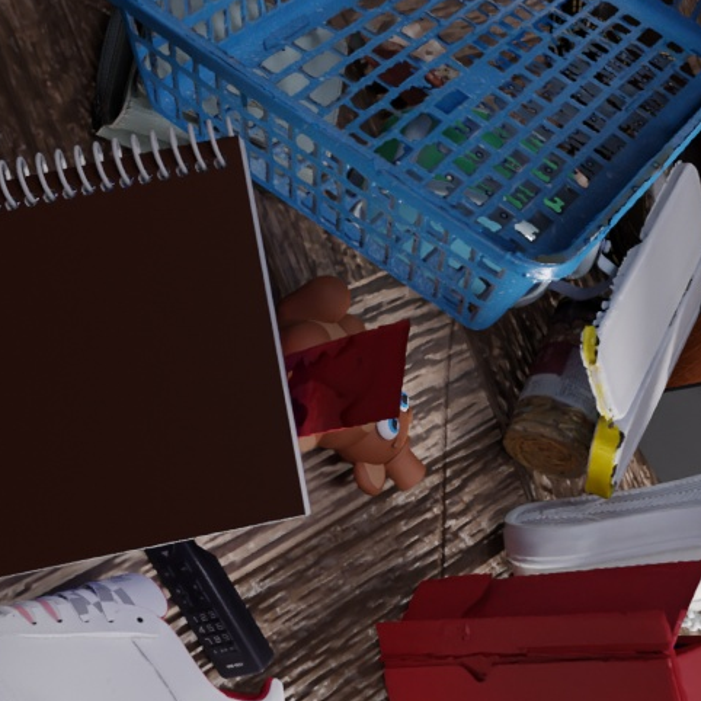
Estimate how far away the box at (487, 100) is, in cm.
82.7
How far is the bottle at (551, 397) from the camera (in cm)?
83.6
